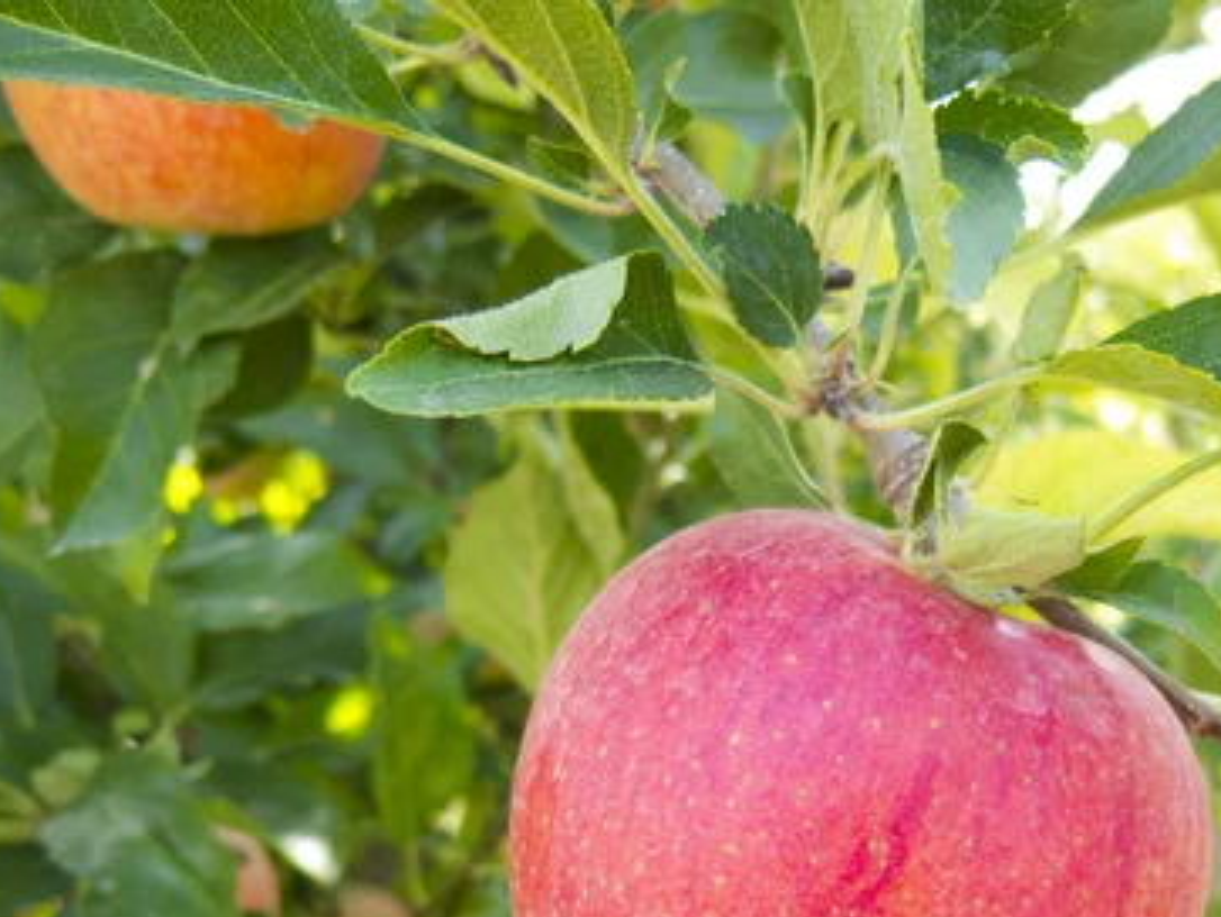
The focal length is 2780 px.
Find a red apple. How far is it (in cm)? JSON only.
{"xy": [841, 884], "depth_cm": 31.6}
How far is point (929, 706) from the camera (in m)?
0.318
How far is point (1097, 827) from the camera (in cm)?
32.5
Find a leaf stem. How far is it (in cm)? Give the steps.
Location: (949, 402)
Endpoints: (858, 426), (1043, 372)
Size in the image = √((1043 − 858)² + (426 − 372)²) = 193 px
Actual size ≈ 2.2 cm
Depth = focal length × actual size / size in the image = 2780 × 2.2 / 193 = 31.7 cm
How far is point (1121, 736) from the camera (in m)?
0.332
